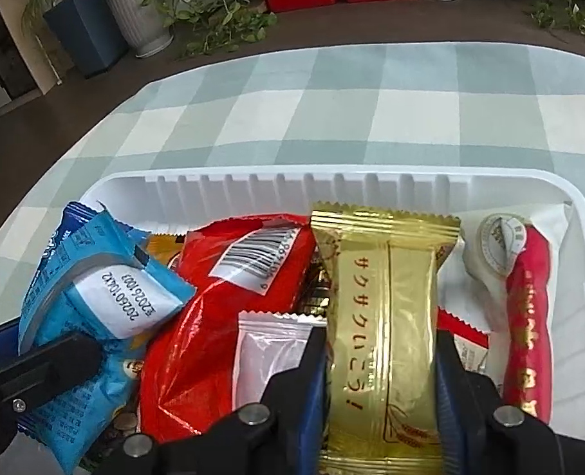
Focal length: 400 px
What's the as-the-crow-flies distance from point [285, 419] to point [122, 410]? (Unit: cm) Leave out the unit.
9.3
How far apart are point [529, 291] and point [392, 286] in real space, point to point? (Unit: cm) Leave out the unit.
4.0
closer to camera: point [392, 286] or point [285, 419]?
point [285, 419]
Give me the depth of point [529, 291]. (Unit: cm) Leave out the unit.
9.6
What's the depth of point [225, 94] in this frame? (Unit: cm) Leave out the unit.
29.8
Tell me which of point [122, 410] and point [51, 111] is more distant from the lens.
point [51, 111]
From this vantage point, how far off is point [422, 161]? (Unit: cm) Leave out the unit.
20.3
